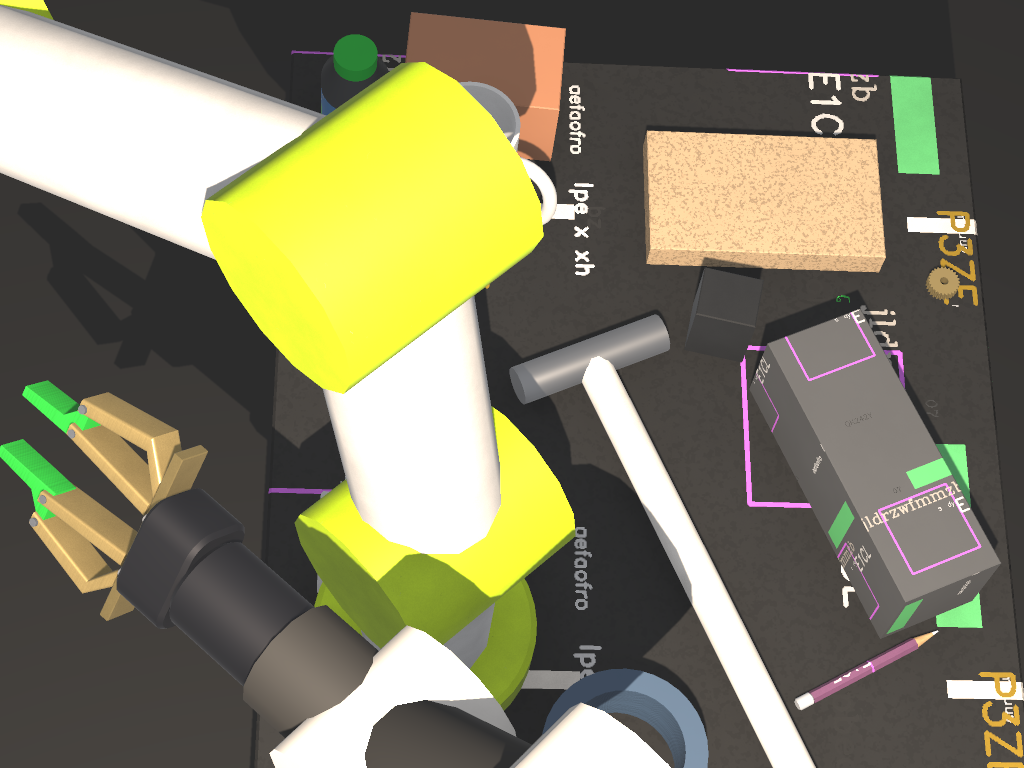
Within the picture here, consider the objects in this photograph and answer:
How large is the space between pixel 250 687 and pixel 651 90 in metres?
0.744

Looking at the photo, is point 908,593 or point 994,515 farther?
point 994,515

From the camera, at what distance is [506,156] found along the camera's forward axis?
1.012 m

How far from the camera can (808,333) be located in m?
1.478

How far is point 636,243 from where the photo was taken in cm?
158.3

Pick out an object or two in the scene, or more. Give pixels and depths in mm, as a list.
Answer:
- block [724, 314]: 1499 mm
- hammer [667, 514]: 1468 mm

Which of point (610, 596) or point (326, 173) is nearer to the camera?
point (326, 173)

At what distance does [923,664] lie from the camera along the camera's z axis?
1462 mm

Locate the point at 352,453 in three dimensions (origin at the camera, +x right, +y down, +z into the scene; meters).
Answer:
(-0.083, 0.036, 1.150)

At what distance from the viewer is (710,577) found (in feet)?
4.759

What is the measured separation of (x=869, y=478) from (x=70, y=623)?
1.034m

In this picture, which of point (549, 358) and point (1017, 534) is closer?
point (549, 358)

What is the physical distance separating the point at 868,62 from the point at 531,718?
52.62 inches

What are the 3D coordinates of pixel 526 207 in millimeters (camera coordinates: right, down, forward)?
(7, -82, 1024)

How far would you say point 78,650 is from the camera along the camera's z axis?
2191 mm

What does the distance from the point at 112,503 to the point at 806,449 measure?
99.4cm

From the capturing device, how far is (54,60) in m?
1.105

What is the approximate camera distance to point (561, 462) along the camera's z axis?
1.505 meters
